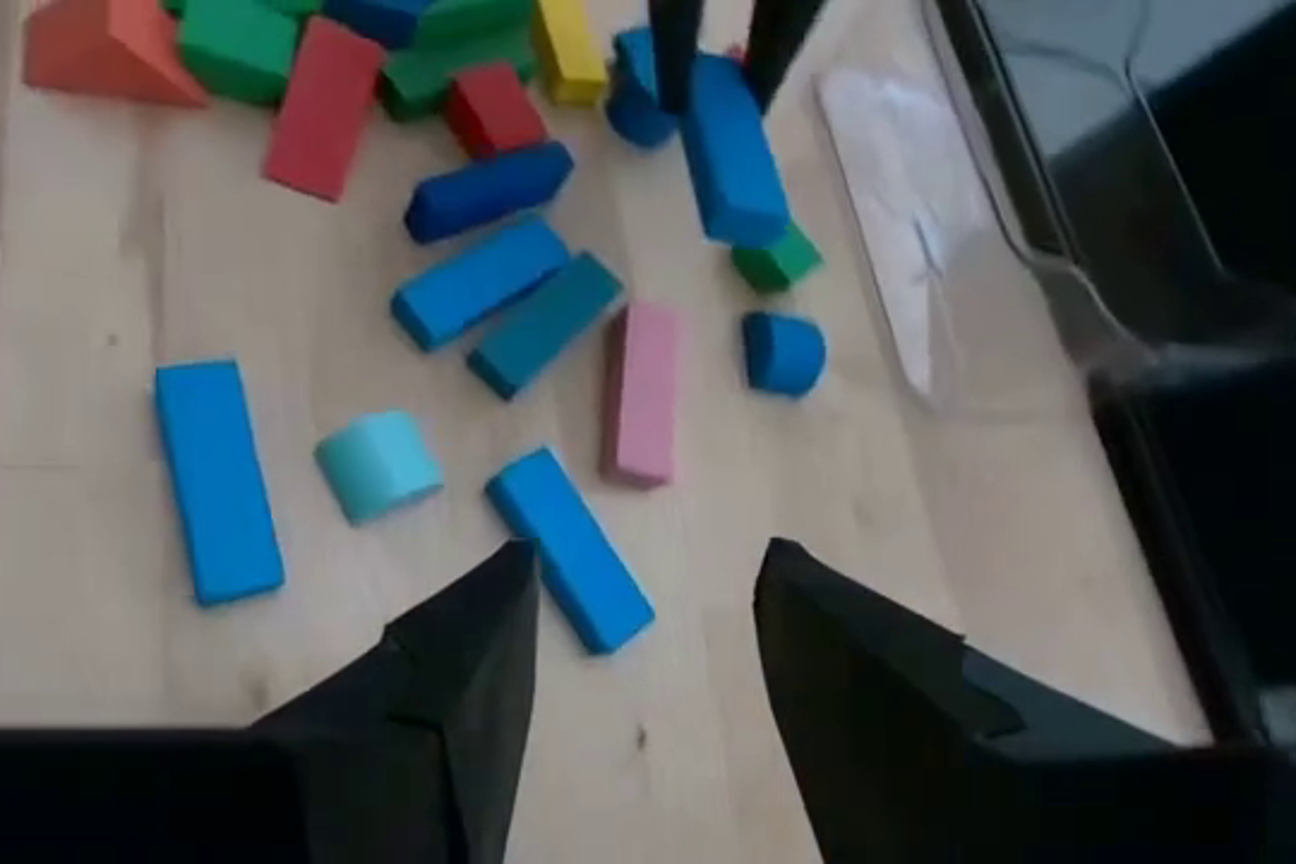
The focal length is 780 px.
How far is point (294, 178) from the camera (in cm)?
29.8
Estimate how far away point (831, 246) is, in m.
0.418
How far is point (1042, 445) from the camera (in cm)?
43.3
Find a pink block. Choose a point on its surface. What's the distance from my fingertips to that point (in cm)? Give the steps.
Where the fingertips would meet: pixel (662, 568), depth ≈ 10.9 cm
Pink block: pixel (644, 327), depth ≈ 32.8 cm
Ahead = object depth − fingertip depth = 32.8 − 10.9 = 21.9 cm
Right of the fingertips ≈ 1.4 cm
Down from the fingertips ≈ -6.4 cm
Straight-line distance = √(ahead² + right² + down²) = √(21.9² + 1.4² + (-6.4)²) = 22.9 cm
